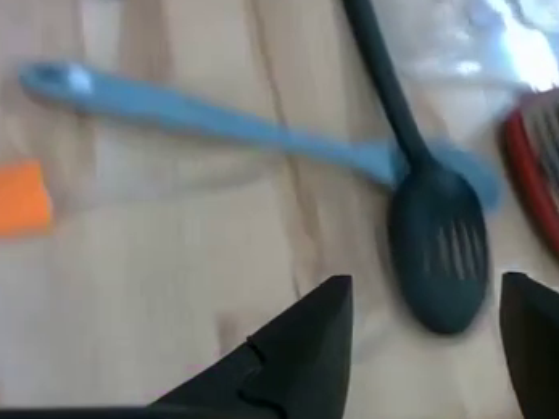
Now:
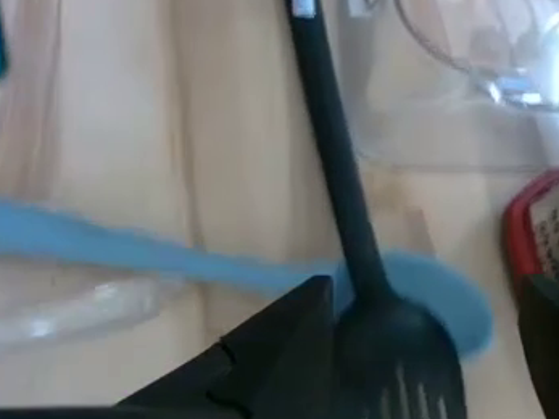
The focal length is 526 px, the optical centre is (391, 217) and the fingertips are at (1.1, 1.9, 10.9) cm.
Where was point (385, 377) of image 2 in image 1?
[441, 221]
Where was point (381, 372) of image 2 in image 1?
[437, 217]
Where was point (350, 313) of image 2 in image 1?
[407, 181]
